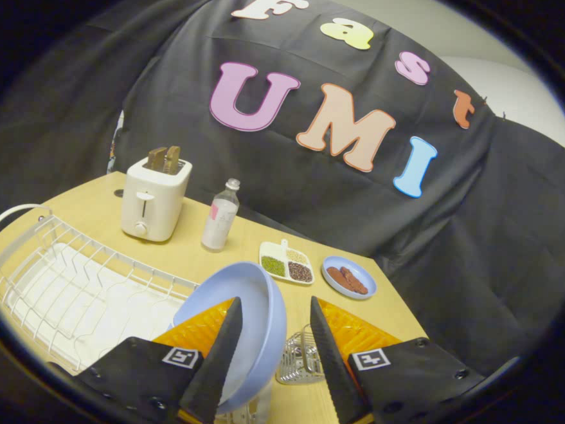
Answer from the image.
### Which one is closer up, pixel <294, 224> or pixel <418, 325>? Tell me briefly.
Closer: pixel <418, 325>

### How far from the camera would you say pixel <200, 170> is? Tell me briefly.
It's roughly 29.8 inches from the lens.

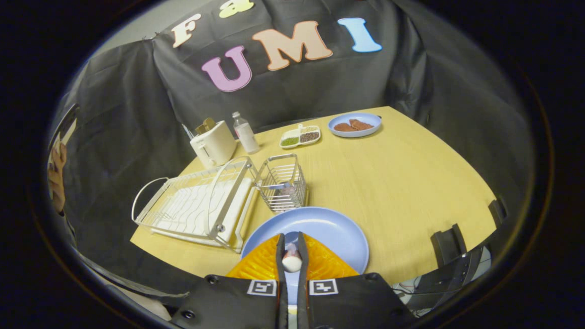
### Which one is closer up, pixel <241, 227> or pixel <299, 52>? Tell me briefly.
Closer: pixel <241, 227>

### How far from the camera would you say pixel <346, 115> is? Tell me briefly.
It's roughly 24.5 inches from the lens.

